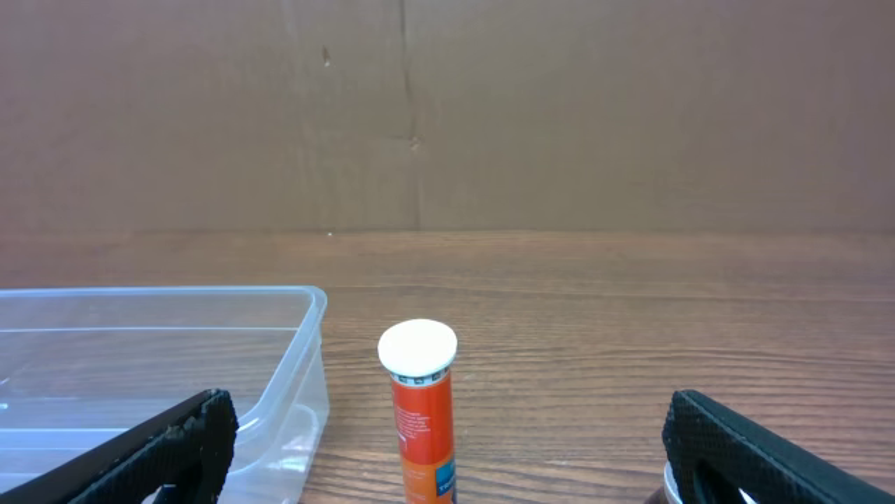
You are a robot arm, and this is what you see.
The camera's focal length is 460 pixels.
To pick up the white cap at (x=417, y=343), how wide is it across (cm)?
I'd say 3.4 centimetres.
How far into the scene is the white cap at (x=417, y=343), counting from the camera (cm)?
Roughly 19.9 centimetres from the viewpoint.
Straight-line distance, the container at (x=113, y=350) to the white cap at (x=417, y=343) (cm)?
Close to 30.7 centimetres.
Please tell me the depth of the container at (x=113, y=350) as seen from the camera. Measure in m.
Depth: 0.364 metres.
